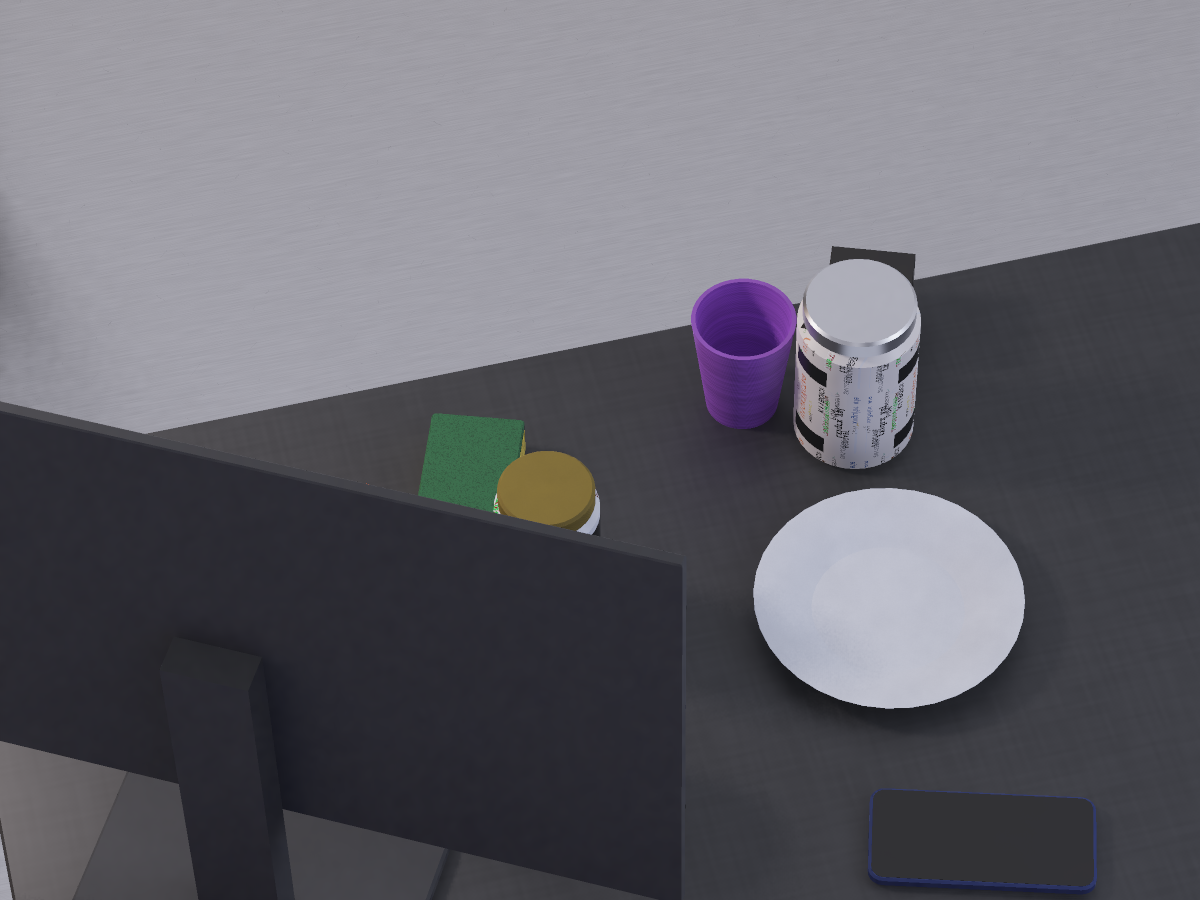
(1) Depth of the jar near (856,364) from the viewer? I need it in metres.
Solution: Roughly 2.79 metres.
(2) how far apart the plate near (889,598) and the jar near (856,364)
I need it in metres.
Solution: Roughly 0.16 metres.
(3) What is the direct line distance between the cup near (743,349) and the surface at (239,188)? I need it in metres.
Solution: Roughly 1.36 metres.
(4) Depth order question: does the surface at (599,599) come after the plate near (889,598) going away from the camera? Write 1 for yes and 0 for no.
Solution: 0
